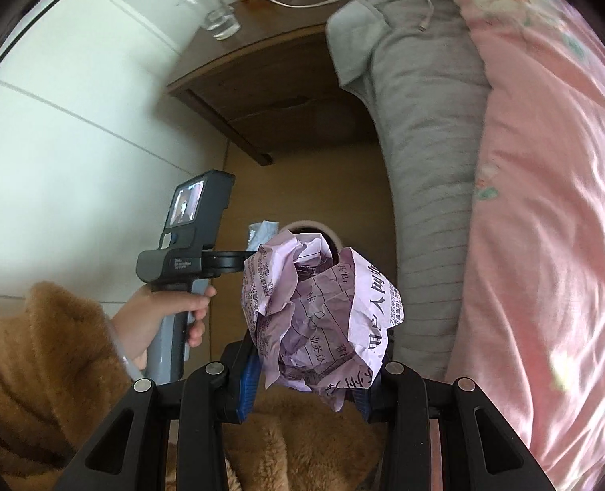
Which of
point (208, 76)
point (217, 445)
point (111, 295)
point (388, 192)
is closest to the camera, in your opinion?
point (217, 445)

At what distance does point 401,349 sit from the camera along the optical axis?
23.1cm

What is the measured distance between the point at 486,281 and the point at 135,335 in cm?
27.8

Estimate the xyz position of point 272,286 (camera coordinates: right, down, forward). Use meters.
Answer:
(-0.010, 0.014, 0.084)

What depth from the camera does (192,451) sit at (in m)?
0.038

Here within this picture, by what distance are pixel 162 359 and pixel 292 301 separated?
0.161m

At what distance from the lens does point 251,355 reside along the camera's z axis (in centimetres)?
8.4

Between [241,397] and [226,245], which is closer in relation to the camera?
[241,397]

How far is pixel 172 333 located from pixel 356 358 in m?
0.172

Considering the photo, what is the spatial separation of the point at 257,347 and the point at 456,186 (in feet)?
0.722

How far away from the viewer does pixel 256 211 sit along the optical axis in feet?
2.717

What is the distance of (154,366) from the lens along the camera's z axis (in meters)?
0.165

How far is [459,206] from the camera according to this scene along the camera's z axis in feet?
0.635

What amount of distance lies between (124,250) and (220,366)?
61.8cm

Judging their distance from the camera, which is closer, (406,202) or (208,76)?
(406,202)

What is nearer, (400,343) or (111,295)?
(400,343)

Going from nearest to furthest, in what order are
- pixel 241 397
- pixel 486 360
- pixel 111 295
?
pixel 241 397, pixel 486 360, pixel 111 295

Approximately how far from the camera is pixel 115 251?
19.30 inches

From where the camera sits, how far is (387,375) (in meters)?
0.070

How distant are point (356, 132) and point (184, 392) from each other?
70.4cm

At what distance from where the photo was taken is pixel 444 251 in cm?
19.9

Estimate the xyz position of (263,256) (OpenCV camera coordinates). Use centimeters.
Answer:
(-1.5, 0.4, 9.3)

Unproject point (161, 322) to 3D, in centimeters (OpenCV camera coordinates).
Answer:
(-11.9, 6.3, 17.5)
